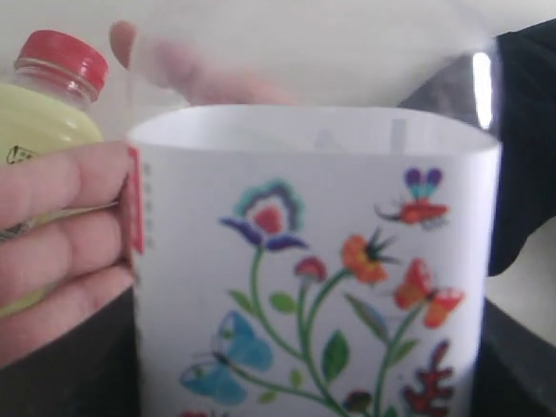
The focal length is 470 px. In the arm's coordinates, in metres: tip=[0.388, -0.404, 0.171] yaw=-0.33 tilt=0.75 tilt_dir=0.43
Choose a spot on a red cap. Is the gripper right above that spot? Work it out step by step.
Red cap: pixel (58, 49)
Going straight down, the gripper lands at: (119, 256)
Error right in the image ≈ -0.044 m
Error up in the image ≈ 0.104 m
Image right, in the arm's axes = (cos(yaw), sin(yaw)) = (cos(-0.33), sin(-0.33)) = (0.946, -0.324)
Image up, in the arm's axes = (-sin(yaw), cos(yaw)) = (0.324, 0.946)
Move = error right * image right + error up * image up = -0.044 * (0.946, -0.324) + 0.104 * (0.324, 0.946) = (-0.008, 0.113) m
New position = tip + move = (0.388, -0.404) + (-0.008, 0.113) = (0.380, -0.291) m
Length of the move = sqrt((-0.008)^2 + 0.113^2) = 0.113 m
Lined up (within 0.02 m)? 0.113 >= 0.02, so no
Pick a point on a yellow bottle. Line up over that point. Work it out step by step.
Yellow bottle: pixel (58, 78)
Going straight down, the gripper lands at: (119, 256)
Error right in the image ≈ -0.044 m
Error up in the image ≈ 0.088 m
Image right, in the arm's axes = (cos(yaw), sin(yaw)) = (cos(-0.33), sin(-0.33)) = (0.946, -0.324)
Image up, in the arm's axes = (-sin(yaw), cos(yaw)) = (0.324, 0.946)
Move = error right * image right + error up * image up = -0.044 * (0.946, -0.324) + 0.088 * (0.324, 0.946) = (-0.013, 0.098) m
New position = tip + move = (0.388, -0.404) + (-0.013, 0.098) = (0.375, -0.306) m
Length of the move = sqrt((-0.013)^2 + 0.098^2) = 0.099 m
Lined up before moving (within 0.02 m)? 0.099 >= 0.02, so no
